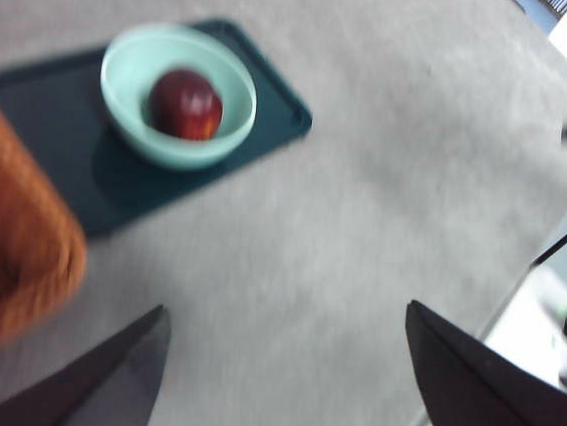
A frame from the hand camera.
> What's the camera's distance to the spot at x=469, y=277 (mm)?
462 millimeters
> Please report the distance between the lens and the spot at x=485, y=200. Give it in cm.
52.9 centimeters
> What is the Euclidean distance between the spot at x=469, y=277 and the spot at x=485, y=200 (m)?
0.114 meters
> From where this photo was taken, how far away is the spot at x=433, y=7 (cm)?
70.3 centimeters
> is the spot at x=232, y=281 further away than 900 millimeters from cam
no
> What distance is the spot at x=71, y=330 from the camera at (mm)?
305 millimeters
